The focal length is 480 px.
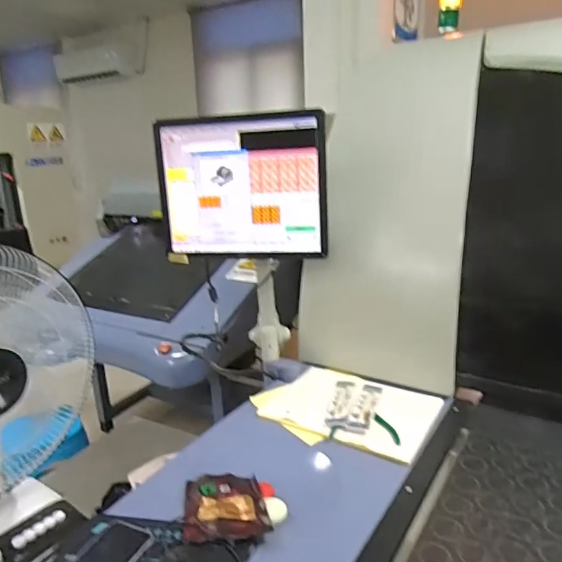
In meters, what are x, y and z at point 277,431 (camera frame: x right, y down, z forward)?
(-0.006, 0.285, 0.905)

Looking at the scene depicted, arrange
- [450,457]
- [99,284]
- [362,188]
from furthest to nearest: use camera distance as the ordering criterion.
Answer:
[99,284]
[362,188]
[450,457]

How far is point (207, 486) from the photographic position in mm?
755

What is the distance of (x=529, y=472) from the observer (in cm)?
77.1

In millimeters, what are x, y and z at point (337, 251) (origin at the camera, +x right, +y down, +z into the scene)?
(131, -68, 1104)

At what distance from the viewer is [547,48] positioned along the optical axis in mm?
1211

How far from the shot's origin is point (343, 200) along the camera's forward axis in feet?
3.526

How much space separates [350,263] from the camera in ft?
3.599

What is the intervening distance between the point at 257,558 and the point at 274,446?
0.829 ft

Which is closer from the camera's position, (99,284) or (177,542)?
(177,542)

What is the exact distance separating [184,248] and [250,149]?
26.7 cm

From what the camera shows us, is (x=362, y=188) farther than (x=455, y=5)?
No

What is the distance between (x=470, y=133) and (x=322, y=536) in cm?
80.5

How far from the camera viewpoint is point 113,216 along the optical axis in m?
2.441

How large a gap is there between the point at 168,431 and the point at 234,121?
0.893 metres

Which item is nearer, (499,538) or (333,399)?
(499,538)

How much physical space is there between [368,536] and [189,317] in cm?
126.4

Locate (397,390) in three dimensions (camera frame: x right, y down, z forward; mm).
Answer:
(249, 234, 1014)

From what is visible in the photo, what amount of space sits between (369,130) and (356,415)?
589 millimetres

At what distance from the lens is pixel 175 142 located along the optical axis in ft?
3.342

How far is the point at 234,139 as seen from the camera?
1011 mm

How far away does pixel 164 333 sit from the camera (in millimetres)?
1781

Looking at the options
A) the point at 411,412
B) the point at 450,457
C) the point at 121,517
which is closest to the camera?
the point at 121,517
